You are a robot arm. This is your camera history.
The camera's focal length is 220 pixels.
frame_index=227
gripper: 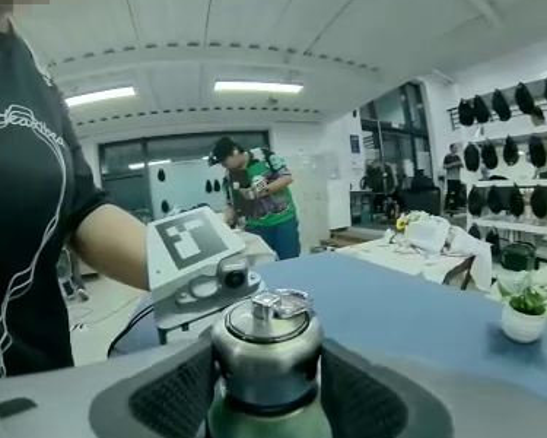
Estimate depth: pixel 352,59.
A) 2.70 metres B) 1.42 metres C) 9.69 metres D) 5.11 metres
A
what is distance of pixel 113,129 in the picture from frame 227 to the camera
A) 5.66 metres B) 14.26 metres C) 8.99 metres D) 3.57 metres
D
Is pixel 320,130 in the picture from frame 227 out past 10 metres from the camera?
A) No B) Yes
A
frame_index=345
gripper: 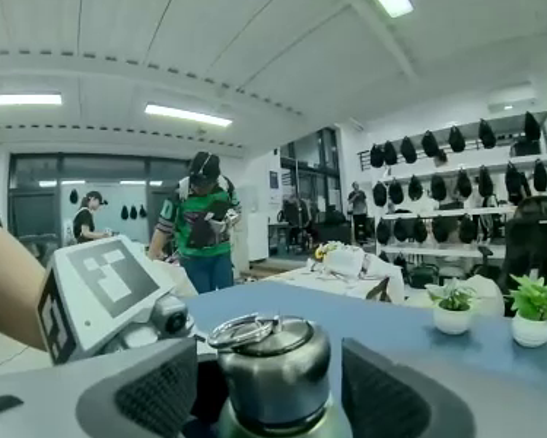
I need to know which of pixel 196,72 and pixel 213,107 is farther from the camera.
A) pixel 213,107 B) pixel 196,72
A
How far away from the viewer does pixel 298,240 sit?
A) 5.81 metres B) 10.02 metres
A
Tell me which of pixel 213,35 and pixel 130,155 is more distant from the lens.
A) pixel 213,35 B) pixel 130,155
B
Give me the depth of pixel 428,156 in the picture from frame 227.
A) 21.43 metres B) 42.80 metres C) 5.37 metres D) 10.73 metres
C
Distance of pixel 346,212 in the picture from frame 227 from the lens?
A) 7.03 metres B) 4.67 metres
B
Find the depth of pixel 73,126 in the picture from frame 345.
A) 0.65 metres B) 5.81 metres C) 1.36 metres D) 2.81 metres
D
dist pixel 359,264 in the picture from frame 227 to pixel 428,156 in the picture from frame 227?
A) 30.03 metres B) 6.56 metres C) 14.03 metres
B
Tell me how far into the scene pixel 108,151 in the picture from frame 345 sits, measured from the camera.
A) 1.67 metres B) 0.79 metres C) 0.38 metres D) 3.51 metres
D
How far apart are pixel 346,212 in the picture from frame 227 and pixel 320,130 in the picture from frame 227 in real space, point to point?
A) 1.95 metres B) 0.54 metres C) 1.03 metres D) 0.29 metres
A
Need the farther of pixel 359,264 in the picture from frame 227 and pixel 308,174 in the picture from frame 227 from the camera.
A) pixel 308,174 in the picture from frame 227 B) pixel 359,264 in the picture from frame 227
A
